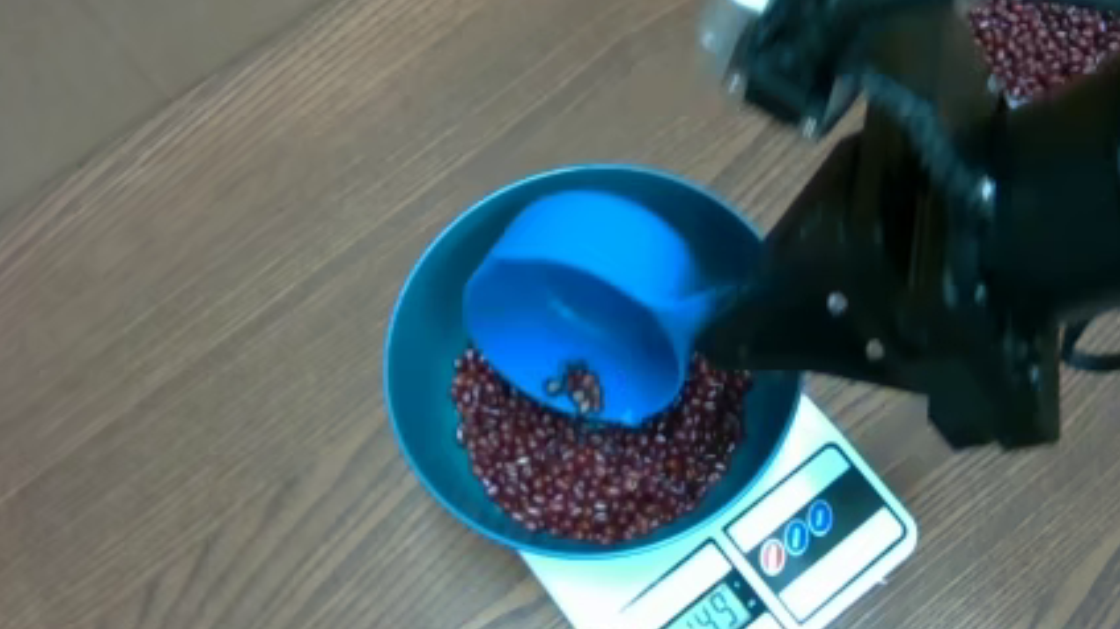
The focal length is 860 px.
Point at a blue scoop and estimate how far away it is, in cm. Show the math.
Location: (587, 294)
Opposite edges: (499, 238), (685, 373)
Span in the image = sqrt((685 - 499)**2 + (373 - 238)**2) = 230 px
Real span ~ 8.0 cm
Depth = focal length * real span / span in the image = 860 * 8.0 / 230 = 29.9 cm
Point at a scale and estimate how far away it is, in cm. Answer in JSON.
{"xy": [698, 611], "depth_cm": 38.8}
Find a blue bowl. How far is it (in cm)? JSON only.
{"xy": [429, 334], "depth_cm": 36.8}
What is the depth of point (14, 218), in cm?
50.5
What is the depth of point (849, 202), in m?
0.219
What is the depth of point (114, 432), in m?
0.456
